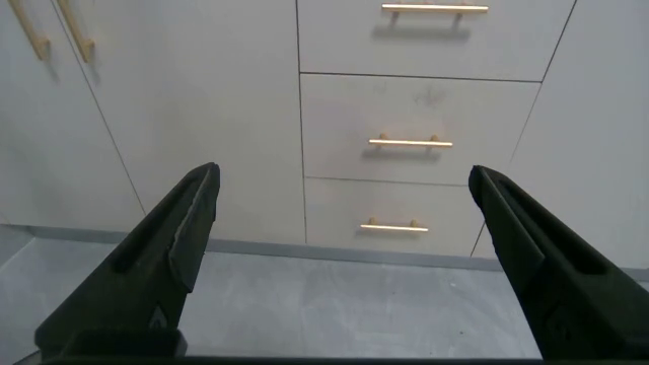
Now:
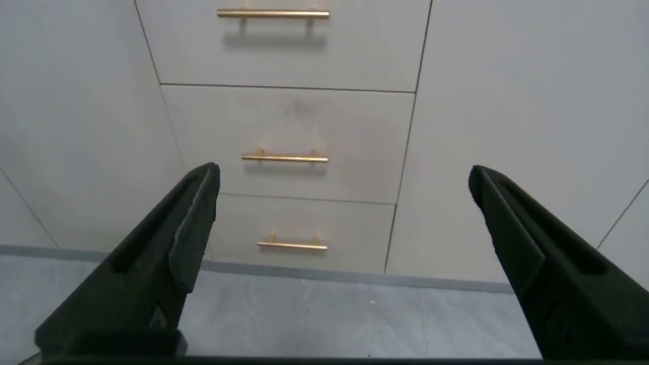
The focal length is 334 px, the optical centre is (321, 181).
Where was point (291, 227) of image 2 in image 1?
[389, 212]
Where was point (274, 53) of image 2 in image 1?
[419, 44]
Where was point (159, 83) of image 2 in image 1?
[299, 72]
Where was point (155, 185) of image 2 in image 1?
[266, 170]
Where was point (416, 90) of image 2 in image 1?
[542, 80]
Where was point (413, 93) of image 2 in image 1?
[539, 83]
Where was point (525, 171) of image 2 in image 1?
[627, 157]
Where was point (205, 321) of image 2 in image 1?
[298, 304]
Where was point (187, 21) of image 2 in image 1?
[345, 14]
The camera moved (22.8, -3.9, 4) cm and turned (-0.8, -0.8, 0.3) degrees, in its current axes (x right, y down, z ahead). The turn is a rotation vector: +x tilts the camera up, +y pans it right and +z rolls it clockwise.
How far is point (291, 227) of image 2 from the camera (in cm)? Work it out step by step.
In image 1: (389, 212)
Lens distortion: small
Corrected for the turn = (389, 212) rotated by (0.8, 0.8, -0.3) degrees = (394, 207)
Parallax in x = 394 - 291 = 103 px
Pixels from centre = 394 - 321 = 73 px
Depth = (focal length * move right - pixels from centre * move ahead) / parallax = (334 * 22.8 - 73 * 4) / 103 = (7615.2 - 292) / 103 = 7323.2 / 103 = 71.1 cm
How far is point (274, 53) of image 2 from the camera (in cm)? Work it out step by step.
In image 1: (419, 44)
Lens distortion: small
Corrected for the turn = (419, 44) rotated by (0.8, 0.8, -0.3) degrees = (424, 37)
Parallax in x = 424 - 274 = 150 px
Pixels from centre = 424 - 321 = 103 px
Depth = (focal length * move right - pixels from centre * move ahead) / parallax = (334 * 22.8 - 103 * 4) / 150 = (7615.2 - 412) / 150 = 7203.2 / 150 = 48.0 cm
